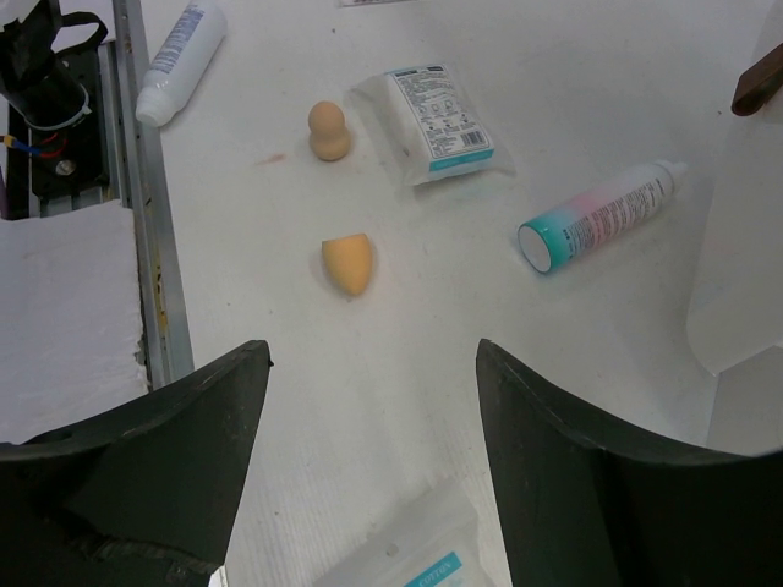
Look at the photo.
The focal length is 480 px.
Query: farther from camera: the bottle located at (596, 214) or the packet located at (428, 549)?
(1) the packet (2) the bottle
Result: 2
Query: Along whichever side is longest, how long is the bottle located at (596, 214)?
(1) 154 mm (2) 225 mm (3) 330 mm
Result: 1
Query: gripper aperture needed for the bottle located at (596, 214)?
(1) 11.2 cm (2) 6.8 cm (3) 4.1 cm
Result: 3
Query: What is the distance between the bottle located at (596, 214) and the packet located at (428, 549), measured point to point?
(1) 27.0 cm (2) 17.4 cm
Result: 1
